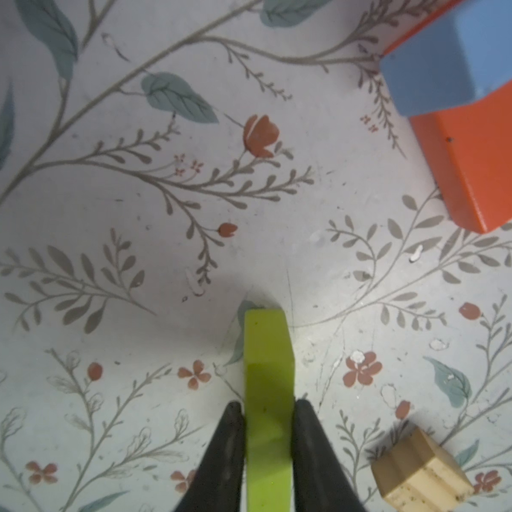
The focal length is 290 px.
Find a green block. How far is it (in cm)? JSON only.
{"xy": [268, 347], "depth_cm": 8.6}
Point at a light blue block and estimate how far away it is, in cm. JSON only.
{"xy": [490, 38], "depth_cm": 4.9}
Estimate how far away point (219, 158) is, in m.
0.093
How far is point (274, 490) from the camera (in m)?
0.091
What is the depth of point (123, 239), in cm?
9.9
